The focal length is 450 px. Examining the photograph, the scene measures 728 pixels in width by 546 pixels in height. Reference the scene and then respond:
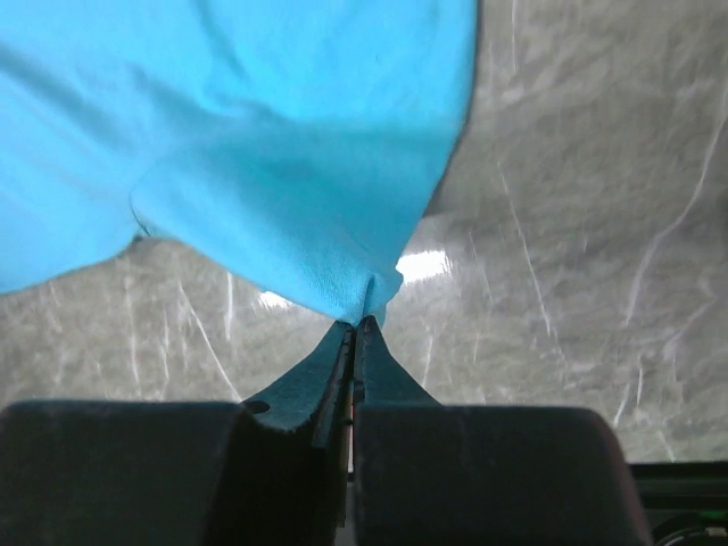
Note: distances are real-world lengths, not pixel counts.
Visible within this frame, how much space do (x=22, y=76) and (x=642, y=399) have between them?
38.9 cm

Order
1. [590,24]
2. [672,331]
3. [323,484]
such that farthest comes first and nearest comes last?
[672,331]
[590,24]
[323,484]

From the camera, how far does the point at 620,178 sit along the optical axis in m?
0.192

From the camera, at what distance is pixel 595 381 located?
0.223 metres

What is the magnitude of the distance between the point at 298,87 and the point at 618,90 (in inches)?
5.65

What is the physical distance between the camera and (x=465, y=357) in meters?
0.241

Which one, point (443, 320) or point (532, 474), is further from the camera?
point (443, 320)

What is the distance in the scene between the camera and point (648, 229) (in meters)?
0.194

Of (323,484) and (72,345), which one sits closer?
(323,484)

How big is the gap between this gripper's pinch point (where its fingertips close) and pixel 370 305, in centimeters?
1.7

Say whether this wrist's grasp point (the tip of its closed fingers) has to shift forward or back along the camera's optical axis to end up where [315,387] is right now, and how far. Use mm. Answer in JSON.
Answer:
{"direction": "back", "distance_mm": 63}

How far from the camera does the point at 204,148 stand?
240 millimetres

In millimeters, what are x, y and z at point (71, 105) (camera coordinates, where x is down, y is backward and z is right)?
(-98, -261, -178)

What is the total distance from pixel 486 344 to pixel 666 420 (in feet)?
0.307

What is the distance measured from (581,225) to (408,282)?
88 millimetres

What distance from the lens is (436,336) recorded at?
0.242 m

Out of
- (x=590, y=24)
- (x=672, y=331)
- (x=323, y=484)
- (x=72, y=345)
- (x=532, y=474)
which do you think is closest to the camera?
(x=532, y=474)

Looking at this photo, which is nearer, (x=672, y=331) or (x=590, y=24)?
(x=590, y=24)

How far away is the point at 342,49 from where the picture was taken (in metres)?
0.207

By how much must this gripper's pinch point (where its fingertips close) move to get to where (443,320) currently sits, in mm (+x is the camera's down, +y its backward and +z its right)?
(8, -89, 42)

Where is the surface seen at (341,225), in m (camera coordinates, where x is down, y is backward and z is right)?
(-0.021, -0.211, -0.015)

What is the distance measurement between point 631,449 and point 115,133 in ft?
1.087

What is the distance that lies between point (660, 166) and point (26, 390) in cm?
47.9

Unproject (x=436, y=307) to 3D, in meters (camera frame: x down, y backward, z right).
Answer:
(0.020, -0.237, 0.033)

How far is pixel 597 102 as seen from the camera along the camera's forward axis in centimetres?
18.6

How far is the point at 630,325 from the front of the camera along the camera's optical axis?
209 millimetres

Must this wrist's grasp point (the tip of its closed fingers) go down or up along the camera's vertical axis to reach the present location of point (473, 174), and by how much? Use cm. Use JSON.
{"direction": "up", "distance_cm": 6.4}
